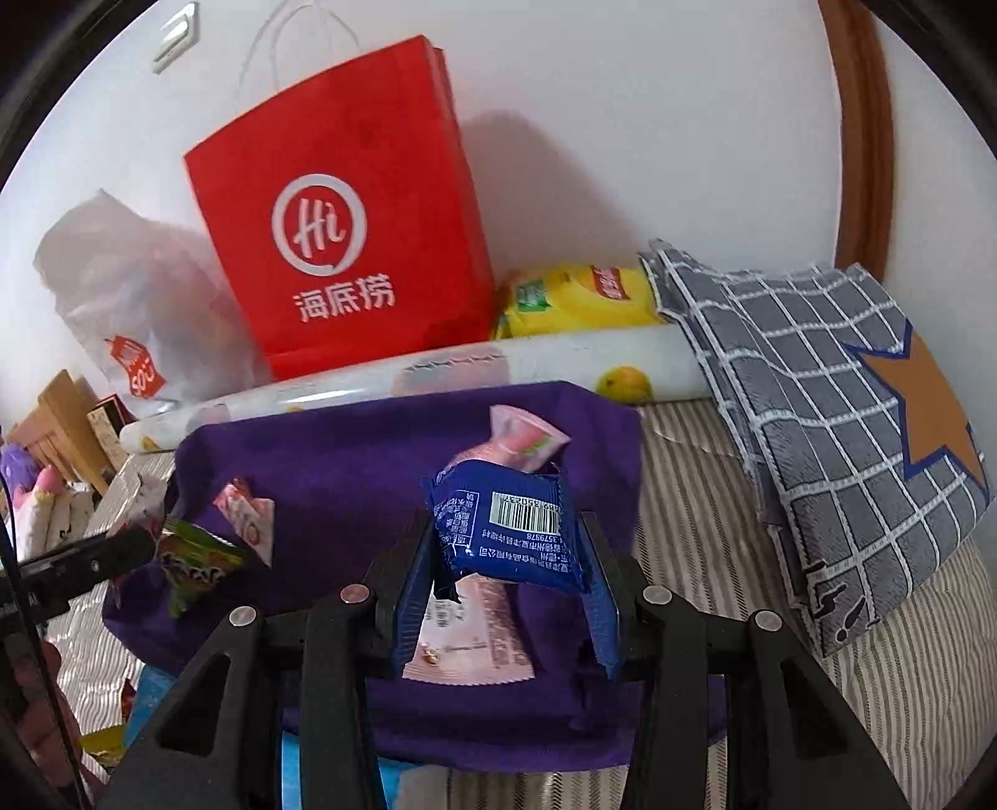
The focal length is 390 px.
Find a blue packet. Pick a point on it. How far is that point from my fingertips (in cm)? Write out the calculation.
Where the fingertips would meet: at (509, 530), depth ≈ 12.9 cm
Blue packet: at (503, 524), depth ≈ 10.0 cm
Forward = object depth - fingertip depth = 10.0 - 12.9 = -2.9 cm
Right of the fingertips ≈ -0.2 cm
Down from the fingertips ≈ -1.0 cm
Straight-line distance = √(forward² + right² + down²) = √((-2.9)² + (-0.2)² + (-1.0)²) = 3.1 cm
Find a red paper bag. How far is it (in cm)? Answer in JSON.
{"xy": [337, 195], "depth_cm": 21.7}
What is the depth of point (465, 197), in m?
0.240
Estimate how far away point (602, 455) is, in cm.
20.1
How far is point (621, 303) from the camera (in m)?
0.303
